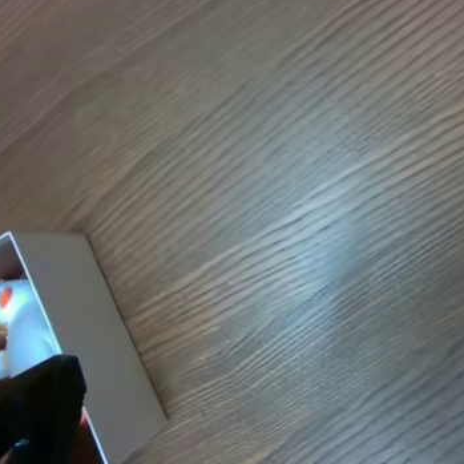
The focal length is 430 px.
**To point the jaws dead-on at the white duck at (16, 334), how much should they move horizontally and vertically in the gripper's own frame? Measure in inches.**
left 8.4, then down 6.0

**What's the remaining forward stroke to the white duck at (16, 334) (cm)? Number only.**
20.3

